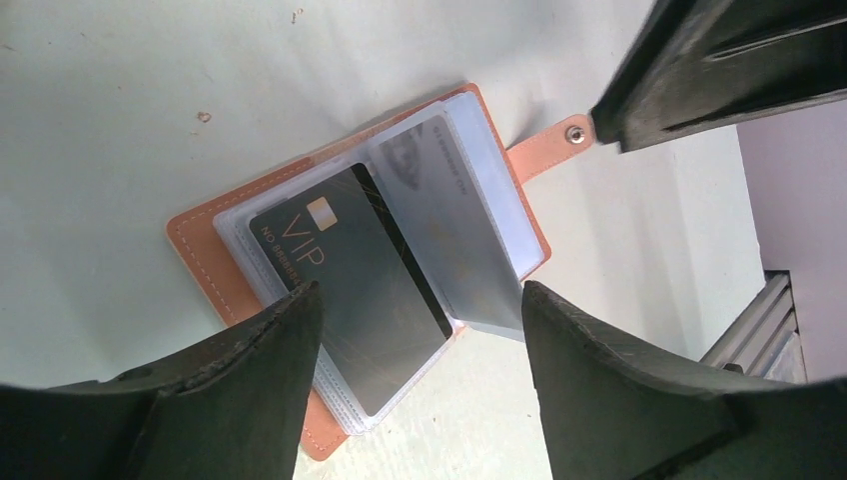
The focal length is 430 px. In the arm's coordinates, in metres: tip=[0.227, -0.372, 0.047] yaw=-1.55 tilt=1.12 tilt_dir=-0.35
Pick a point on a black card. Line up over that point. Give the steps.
Black card: at (360, 280)
Going straight down, the gripper lands at: (381, 292)
Offset right in the picture ≈ -0.009 m
Offset up in the picture ≈ 0.005 m
Picture right, in the arm's axes = (cos(yaw), sin(yaw)) = (cos(-1.55), sin(-1.55)) = (0.021, -1.000)
Picture up, in the arm's axes = (-sin(yaw), cos(yaw)) = (1.000, 0.021)
Move = offset right * picture right + offset up * picture up = -0.009 * (0.021, -1.000) + 0.005 * (1.000, 0.021) = (0.005, 0.009) m
New position = tip + move = (0.227, -0.372) + (0.005, 0.009) = (0.232, -0.363) m
Distance to move = sqrt(0.005^2 + 0.009^2) = 0.010 m
Lined up before moving (within 0.02 m)? 0.010 < 0.02, so yes
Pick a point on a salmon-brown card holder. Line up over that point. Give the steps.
Salmon-brown card holder: at (191, 238)
Going straight down, the gripper lands at: (381, 292)
Offset right in the picture ≈ -0.066 m
Offset up in the picture ≈ 0.018 m
Picture right, in the arm's axes = (cos(yaw), sin(yaw)) = (cos(-1.55), sin(-1.55)) = (0.021, -1.000)
Picture up, in the arm's axes = (-sin(yaw), cos(yaw)) = (1.000, 0.021)
Move = offset right * picture right + offset up * picture up = -0.066 * (0.021, -1.000) + 0.018 * (1.000, 0.021) = (0.017, 0.066) m
New position = tip + move = (0.227, -0.372) + (0.017, 0.066) = (0.244, -0.306) m
Distance to move = sqrt(0.017^2 + 0.066^2) = 0.068 m
Lined up before moving (within 0.02 m)? 0.068 >= 0.02, so no
